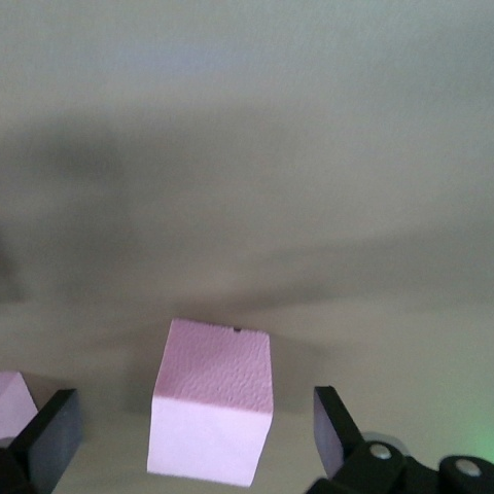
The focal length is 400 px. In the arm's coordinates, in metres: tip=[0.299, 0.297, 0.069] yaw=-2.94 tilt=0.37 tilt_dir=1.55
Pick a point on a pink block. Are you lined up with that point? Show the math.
Pink block: pixel (213, 396)
Where the gripper would land: (215, 291)
Gap right in the picture: about 0.004 m
Gap up in the picture: about -0.027 m
Picture right, in the arm's axes = (cos(yaw), sin(yaw)) = (cos(-2.94), sin(-2.94)) = (-0.980, -0.200)
Picture up, in the arm's axes = (-sin(yaw), cos(yaw)) = (0.200, -0.980)
Move = gap right * picture right + gap up * picture up = 0.004 * (-0.980, -0.200) + (-0.027) * (0.200, -0.980) = (-0.009, 0.026) m
New position = tip + move = (0.299, 0.297) + (-0.009, 0.026) = (0.290, 0.323) m
Length of the move = sqrt((-0.009)^2 + 0.026^2) = 0.028 m
Lined up (within 0.02 m)? 0.028 >= 0.02, so no
